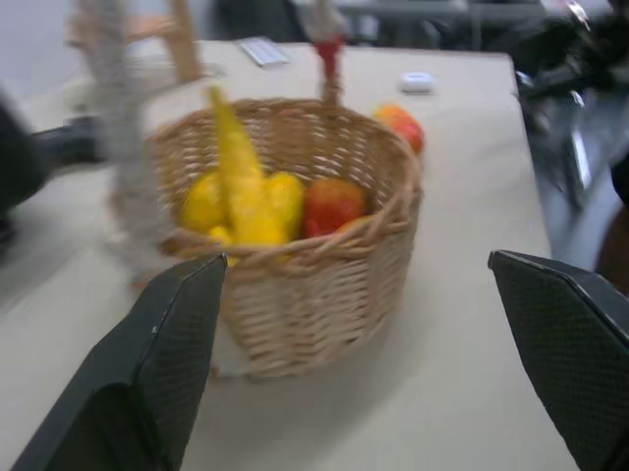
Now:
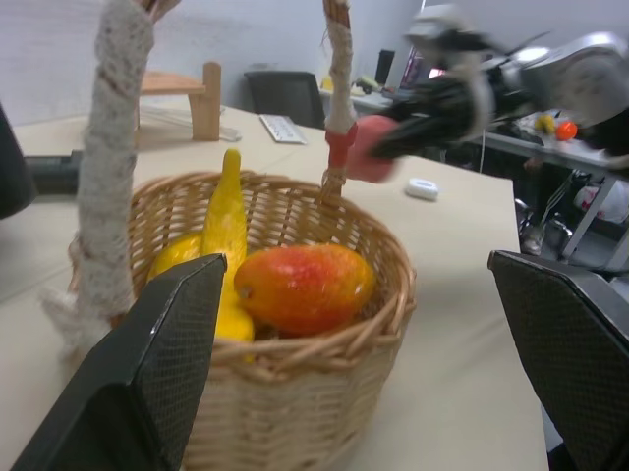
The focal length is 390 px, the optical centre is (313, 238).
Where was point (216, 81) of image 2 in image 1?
[185, 14]
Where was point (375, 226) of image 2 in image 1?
[378, 127]
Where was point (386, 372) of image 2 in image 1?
[404, 254]
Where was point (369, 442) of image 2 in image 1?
[400, 318]
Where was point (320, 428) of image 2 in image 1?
[355, 309]
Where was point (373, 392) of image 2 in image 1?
[395, 273]
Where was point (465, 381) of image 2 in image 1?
[479, 255]
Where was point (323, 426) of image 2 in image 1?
[357, 307]
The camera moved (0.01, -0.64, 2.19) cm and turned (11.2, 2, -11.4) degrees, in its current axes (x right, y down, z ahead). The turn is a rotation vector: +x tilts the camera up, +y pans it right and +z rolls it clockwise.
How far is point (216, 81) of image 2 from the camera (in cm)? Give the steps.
Same point in image 1: (185, 14)
Lens distortion: small
With the camera's turn undone = (185, 14) rotated by (-11.2, -2, 11.4) degrees = (218, 85)
Shift in y = 85 - 81 = 4 px, too small to triangulate
Estimated depth: about 62.7 cm
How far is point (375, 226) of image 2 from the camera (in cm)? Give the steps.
Same point in image 1: (378, 127)
Lens distortion: small
With the camera's turn undone = (378, 127) rotated by (-11.2, -2, 11.4) degrees = (375, 219)
Shift in y = 219 - 226 = -7 px, too small to triangulate
Estimated depth: about 26.7 cm
